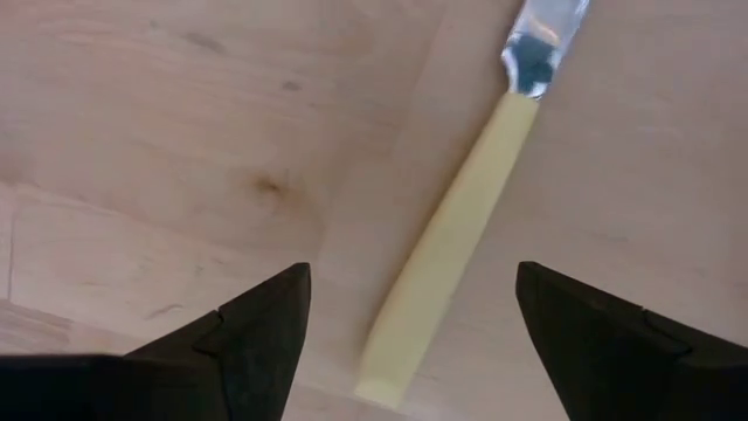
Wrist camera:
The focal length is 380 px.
Could you tell me the width of the knife handle in cm? Answer in JSON.
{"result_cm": 1.9}
Give an estimate of the overall length of the knife handle. [cm] Answer in JSON.
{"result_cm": 12.6}
